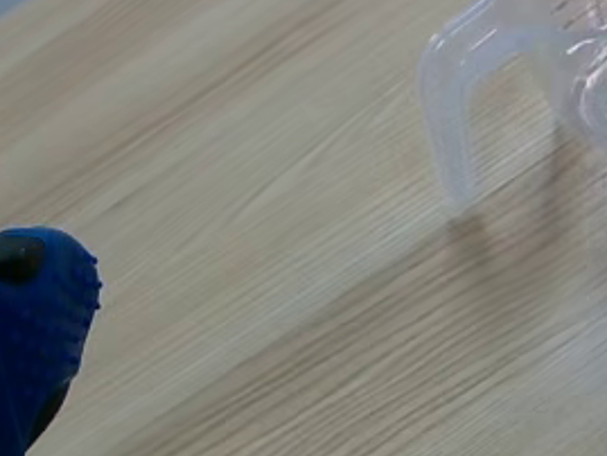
In camera coordinates, the point at (x=156, y=231) has a depth of 46.1 cm.
The straight-line distance between the point at (x=156, y=231) and the point at (x=346, y=387) is 15.0 cm.
Of the point at (x=477, y=380) and the point at (x=21, y=360), the one with the larger depth is the point at (x=477, y=380).
The segment joining the point at (x=21, y=360) and the point at (x=477, y=380) has a length of 25.8 cm.
Of the point at (x=587, y=41) and the point at (x=86, y=220), the one in front from the camera's view is the point at (x=587, y=41).
The estimated depth of the point at (x=346, y=387) from the camera is 36.0 cm.
Taking depth into account, the point at (x=229, y=138) and the point at (x=86, y=220) are 8.9 cm apart.
